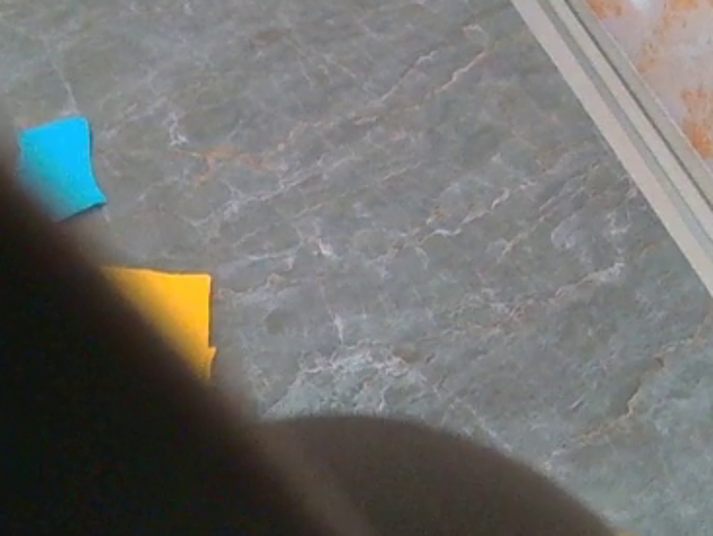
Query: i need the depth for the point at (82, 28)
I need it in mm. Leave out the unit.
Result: 436
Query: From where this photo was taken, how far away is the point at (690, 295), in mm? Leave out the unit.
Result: 358
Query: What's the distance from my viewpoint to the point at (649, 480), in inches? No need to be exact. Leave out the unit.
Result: 12
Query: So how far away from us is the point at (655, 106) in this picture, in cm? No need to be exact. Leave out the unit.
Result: 48
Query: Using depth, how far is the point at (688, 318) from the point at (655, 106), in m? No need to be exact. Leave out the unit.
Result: 0.18
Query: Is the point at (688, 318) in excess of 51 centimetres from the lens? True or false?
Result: false
